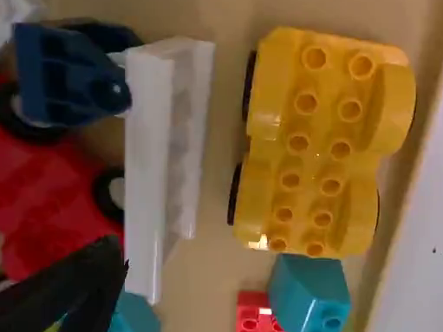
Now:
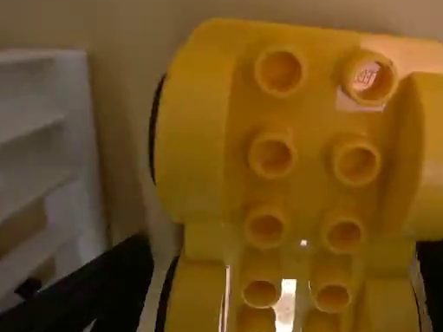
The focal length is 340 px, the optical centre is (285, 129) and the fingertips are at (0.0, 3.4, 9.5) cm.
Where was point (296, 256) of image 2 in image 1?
[312, 163]
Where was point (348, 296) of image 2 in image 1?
[339, 186]
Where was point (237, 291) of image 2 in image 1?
[277, 181]
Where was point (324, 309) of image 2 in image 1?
[325, 193]
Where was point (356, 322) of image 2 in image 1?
[343, 204]
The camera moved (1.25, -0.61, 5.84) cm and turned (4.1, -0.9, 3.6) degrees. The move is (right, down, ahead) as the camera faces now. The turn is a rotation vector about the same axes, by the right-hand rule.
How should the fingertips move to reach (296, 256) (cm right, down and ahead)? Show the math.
Match in image 1: (312, 163)
Lens distortion: small
Without the rotation = (312, 163) rotated by (-4.1, 0.9, -3.6) degrees = (321, 186)
Shift in y = 186 - 256 = -70 px
Pixels from centre = 186 - 129 = 57 px
Depth = (focal length * move down - pixels from centre * move ahead) / shift = (340 * (-0.61) - 57 * 5.84) / (-70) = (-207.4 - 332.88) / (-70) = -540.28 / (-70) = 7.7 cm
Right of the camera = (x - centre x) * depth / focal length = (296 - 285) * 7.7 / 340 = 0.2 cm
Down from the camera = (y - centre y) * depth / focal length = (256 - 129) * 7.7 / 340 = 2.9 cm
Offset = (right, down, depth) - fingertips = (0.2, 2.9, 7.7) - (0.0, 3.4, 9.5) = (0.2, -0.5, -1.8) cm
Between the fingers? maybe
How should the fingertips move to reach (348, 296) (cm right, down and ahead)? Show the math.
Match in image 1: (339, 186)
Lens distortion: small
Without the rotation = (339, 186) rotated by (-4.1, 0.9, -3.6) degrees = (350, 208)
Shift in y = 208 - 296 = -88 px
Pixels from centre = 208 - 129 = 79 px
Depth = (focal length * move down - pixels from centre * move ahead) / shift = (340 * (-0.61) - 79 * 5.84) / (-88) = (-207.4 - 461.36) / (-88) = -668.76 / (-88) = 7.6 cm
Right of the camera = (x - centre x) * depth / focal length = (348 - 285) * 7.6 / 340 = 1.4 cm
Down from the camera = (y - centre y) * depth / focal length = (296 - 129) * 7.6 / 340 = 3.7 cm
Offset = (right, down, depth) - fingertips = (1.4, 3.7, 7.6) - (0.0, 3.4, 9.5) = (1.4, 0.3, -1.9) cm
Between the fingers? yes
